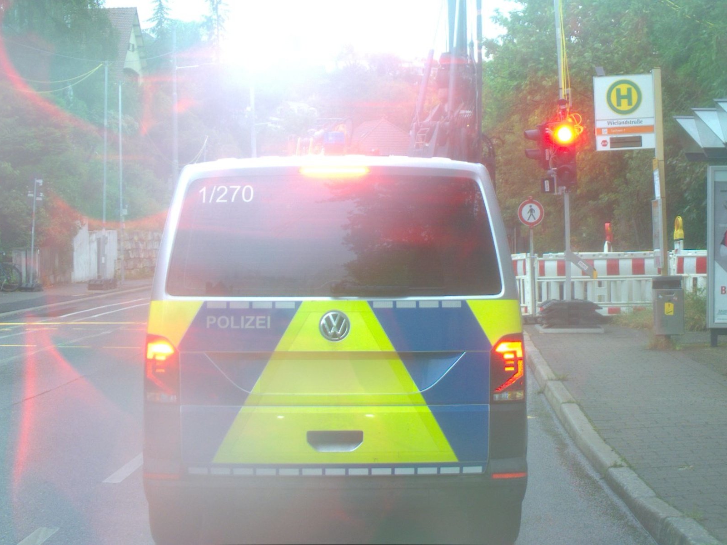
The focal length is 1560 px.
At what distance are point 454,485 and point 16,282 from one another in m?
34.3

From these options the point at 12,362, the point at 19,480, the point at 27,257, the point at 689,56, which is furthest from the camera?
the point at 27,257

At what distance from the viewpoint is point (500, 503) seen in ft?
22.9

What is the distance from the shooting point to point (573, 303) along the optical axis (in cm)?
2224

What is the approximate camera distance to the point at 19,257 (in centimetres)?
4271

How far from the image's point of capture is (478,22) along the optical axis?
190 ft

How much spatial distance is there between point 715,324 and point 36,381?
1022 centimetres

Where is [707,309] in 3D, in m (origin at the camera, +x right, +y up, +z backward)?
(4.95, -0.52, -22.51)

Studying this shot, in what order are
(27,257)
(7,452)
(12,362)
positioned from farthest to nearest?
(27,257) → (12,362) → (7,452)

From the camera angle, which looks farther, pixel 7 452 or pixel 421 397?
pixel 7 452

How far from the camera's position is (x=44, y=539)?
26.6ft

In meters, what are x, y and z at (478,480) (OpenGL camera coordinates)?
(0.52, -0.93, -7.03)

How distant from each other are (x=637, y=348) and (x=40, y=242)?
27.4 meters

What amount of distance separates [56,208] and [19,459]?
1297 inches

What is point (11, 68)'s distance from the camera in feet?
155

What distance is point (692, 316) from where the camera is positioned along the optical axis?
1881cm

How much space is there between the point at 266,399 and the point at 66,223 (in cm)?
3688

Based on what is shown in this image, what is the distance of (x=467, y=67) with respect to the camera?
2243 inches

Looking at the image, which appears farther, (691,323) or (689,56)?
(689,56)

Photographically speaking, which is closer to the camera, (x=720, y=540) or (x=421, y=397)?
(x=421, y=397)

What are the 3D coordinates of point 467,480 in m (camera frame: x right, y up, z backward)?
(0.47, -0.93, -7.03)

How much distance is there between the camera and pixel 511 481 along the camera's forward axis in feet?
22.9

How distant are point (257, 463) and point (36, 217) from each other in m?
36.7
